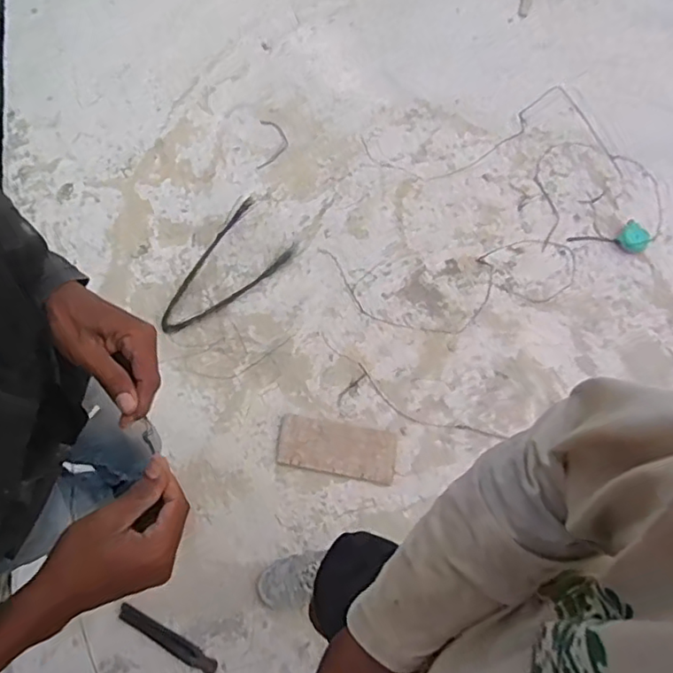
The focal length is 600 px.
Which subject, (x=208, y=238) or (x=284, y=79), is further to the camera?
(x=284, y=79)

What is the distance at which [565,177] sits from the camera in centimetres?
191.9

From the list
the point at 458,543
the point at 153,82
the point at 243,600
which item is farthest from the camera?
the point at 153,82

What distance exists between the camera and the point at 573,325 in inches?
68.89

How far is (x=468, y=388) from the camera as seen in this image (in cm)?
164.8

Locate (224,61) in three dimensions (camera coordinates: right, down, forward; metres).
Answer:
(-0.384, -0.926, 1.957)

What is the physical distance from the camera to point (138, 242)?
5.553 feet

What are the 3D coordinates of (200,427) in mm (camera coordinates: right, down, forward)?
(-356, 231, 1513)

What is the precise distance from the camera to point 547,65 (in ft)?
6.888

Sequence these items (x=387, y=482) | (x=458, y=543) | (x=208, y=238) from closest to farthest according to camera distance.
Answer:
(x=458, y=543), (x=387, y=482), (x=208, y=238)

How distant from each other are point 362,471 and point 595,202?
42.20 inches

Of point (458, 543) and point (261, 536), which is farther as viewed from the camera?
point (261, 536)

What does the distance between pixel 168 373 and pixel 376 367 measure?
1.811 feet

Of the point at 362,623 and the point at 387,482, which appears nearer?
the point at 362,623

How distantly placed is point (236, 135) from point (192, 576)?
129.8cm

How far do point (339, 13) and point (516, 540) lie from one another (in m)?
2.076

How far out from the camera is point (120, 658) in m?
1.281

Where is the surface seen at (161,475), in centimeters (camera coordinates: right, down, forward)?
(-15.1, 11.8, 49.9)

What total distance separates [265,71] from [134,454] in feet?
4.698

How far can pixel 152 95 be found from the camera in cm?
188.9

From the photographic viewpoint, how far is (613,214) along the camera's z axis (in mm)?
1873

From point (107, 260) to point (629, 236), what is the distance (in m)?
1.479

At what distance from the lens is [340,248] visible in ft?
5.722
